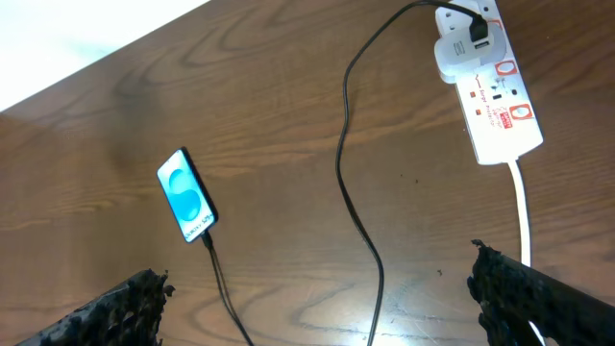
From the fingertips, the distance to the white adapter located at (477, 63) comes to 34.1 centimeters.
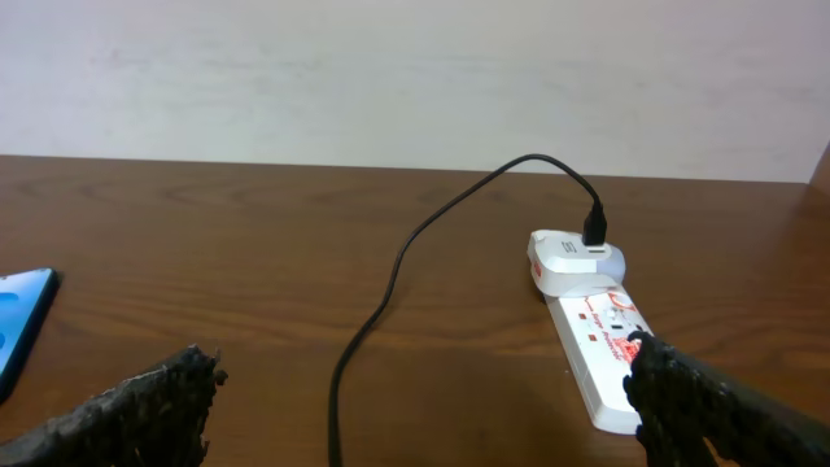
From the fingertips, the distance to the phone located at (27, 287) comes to 41.8 centimeters.
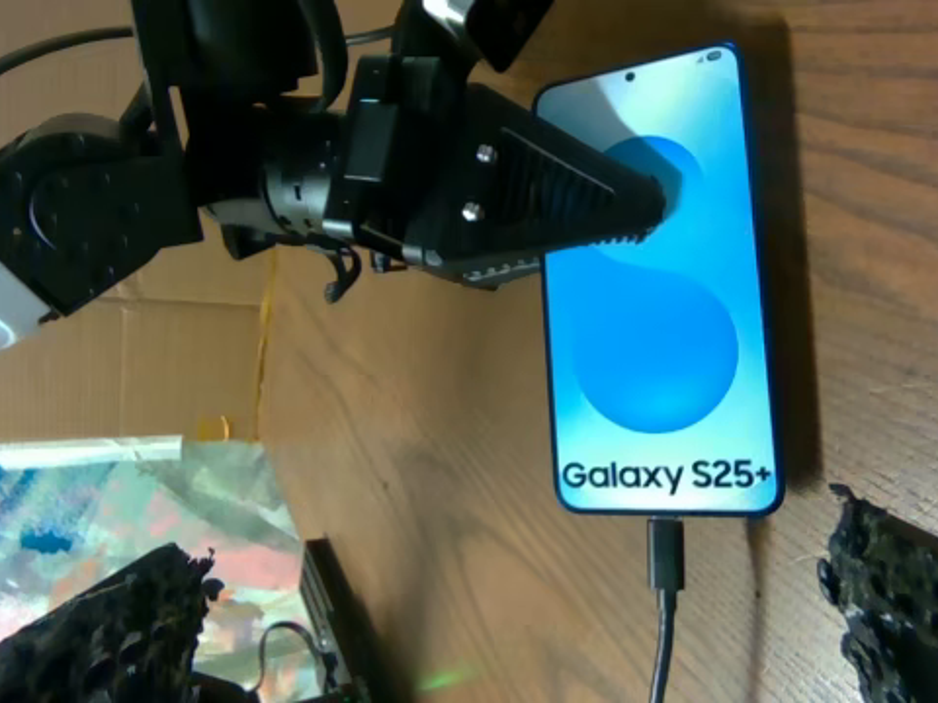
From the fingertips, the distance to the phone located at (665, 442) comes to 12.6 centimeters.
